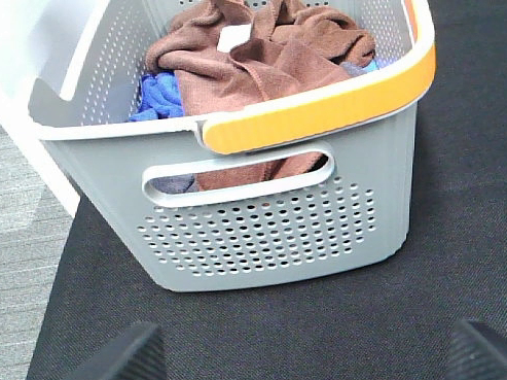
[request] if the hand moves 200 mm straight ahead, does it still fall short of the blue cloth at (164,96)
(Y/N)
[reply] Y
[request] Gripper-to-reddish-brown towel at (260,57) alignment offset, please. (in millimetres)
[reply] 38 mm left, 48 mm up
[request] hmm, the small white tag at (234,37)... left of my hand or right?
[reply] left
[request] Am I, at my fingertips, closer than 100 mm to the grey perforated basket at (276,220)? (Y/N)
[reply] N
[request] How far is the blue cloth at (164,96) from the tool's pointing line, up or down, in the wrist camera image in millimetres?
[reply] 13 mm up
[request] how far forward along the gripper's axis is the reddish-brown towel at (260,57) relative to the finger tips
(in millimetres)
[reply] roughly 432 mm
[request] Lateral offset, tool tip to the blue cloth at (164,96) in millimetres?
[reply] 131 mm left
[request] fingertips to the small white tag at (234,37), forward component along the gripper's axis only in millimetres?
[reply] roughly 418 mm
